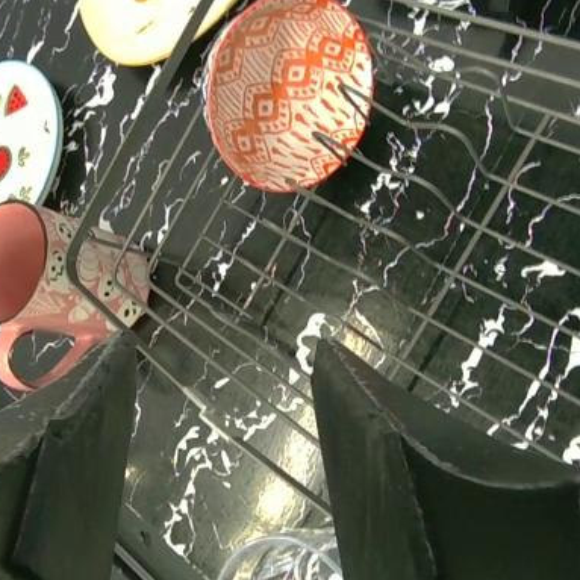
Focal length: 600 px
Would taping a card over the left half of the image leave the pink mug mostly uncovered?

no

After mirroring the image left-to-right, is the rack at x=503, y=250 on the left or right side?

left

